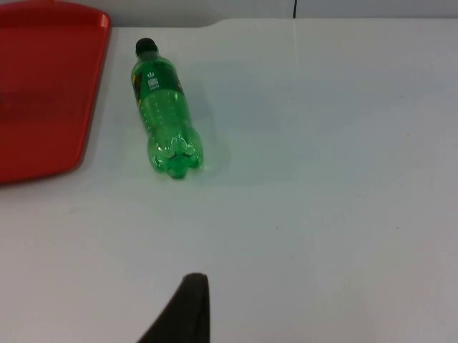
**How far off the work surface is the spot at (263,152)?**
0.0 in

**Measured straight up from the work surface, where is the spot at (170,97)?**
2.1 in

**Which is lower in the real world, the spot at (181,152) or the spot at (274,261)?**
the spot at (274,261)

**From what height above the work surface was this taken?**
15.2 in

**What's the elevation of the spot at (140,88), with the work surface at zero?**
1.9 in

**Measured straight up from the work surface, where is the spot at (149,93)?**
2.2 in

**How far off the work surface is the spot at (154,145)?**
1.6 in

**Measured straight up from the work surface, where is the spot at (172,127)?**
2.0 in

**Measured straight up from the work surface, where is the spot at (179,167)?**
0.8 in

